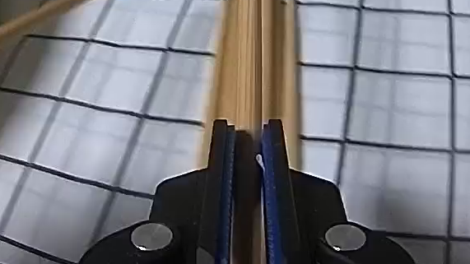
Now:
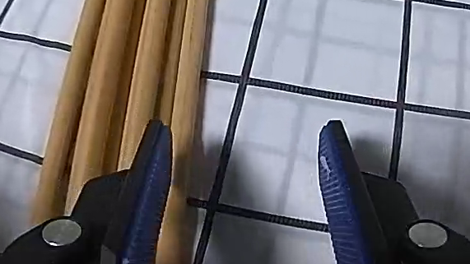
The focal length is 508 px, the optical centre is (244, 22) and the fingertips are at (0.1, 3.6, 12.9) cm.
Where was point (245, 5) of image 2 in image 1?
[327, 167]
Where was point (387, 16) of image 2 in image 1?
[437, 168]
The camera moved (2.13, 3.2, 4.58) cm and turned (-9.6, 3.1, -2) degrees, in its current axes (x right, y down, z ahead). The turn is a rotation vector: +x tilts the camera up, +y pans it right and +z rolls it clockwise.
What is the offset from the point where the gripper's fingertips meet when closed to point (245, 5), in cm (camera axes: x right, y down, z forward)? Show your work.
In image 1: (327, 167)
Lens distortion: too large to triangulate
Estimated depth ≈ 16.7 cm
Right of the camera = (x - centre x) × depth / focal length = (245 - 244) × 16.7 / 508 = 0.0 cm
Down from the camera = (y - centre y) × depth / focal length = (5 - 22) × 16.7 / 508 = -0.6 cm
From the fingertips = (right, down, depth) - fingertips = (0.0, -0.6, 16.7) - (0.1, 3.6, 12.9) = (-0.1, -4.2, 3.8) cm
Would closing now pinch that exact spot? no
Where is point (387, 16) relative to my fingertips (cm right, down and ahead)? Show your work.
In image 1: (437, 168)
Lens distortion: too large to triangulate
Estimated depth ≈ 16.0 cm
Right of the camera = (x - centre x) × depth / focal length = (387 - 244) × 16.0 / 508 = 4.5 cm
Down from the camera = (y - centre y) × depth / focal length = (16 - 22) × 16.0 / 508 = -0.2 cm
From the fingertips = (right, down, depth) - fingertips = (4.5, -0.2, 16.0) - (0.1, 3.6, 12.9) = (4.4, -3.8, 3.1) cm
Would closing now pinch that exact spot? no
